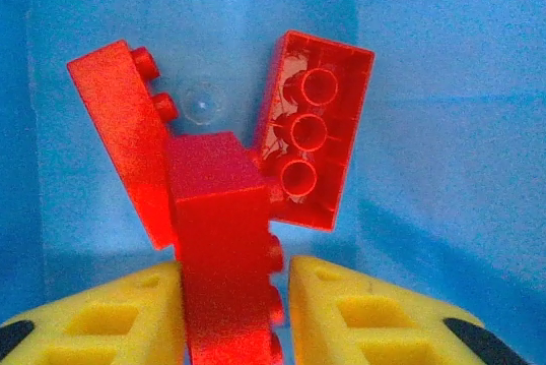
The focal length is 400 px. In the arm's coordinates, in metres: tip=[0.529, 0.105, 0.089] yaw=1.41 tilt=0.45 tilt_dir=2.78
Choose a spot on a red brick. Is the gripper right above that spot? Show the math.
Red brick: pixel (218, 219)
Going straight down, the gripper lands at: (239, 277)
Gap right in the picture ≈ -0.006 m
Gap up in the picture ≈ 0.017 m
Picture right, in the arm's axes = (cos(yaw), sin(yaw)) = (cos(1.41), sin(1.41)) = (0.160, 0.987)
Picture up, in the arm's axes = (-sin(yaw), cos(yaw)) = (-0.987, 0.160)
Move = gap right × picture right + gap up × picture up = -0.006 × (0.160, 0.987) + 0.017 × (-0.987, 0.160) = (-0.018, -0.003) m
Goal = tip + move = (0.529, 0.105) + (-0.018, -0.003) = (0.511, 0.102) m
Length of the move = √((-0.018)² + (-0.003)²) = 0.018 m
Lined up (within 0.02 m)? 0.018 < 0.02, so yes
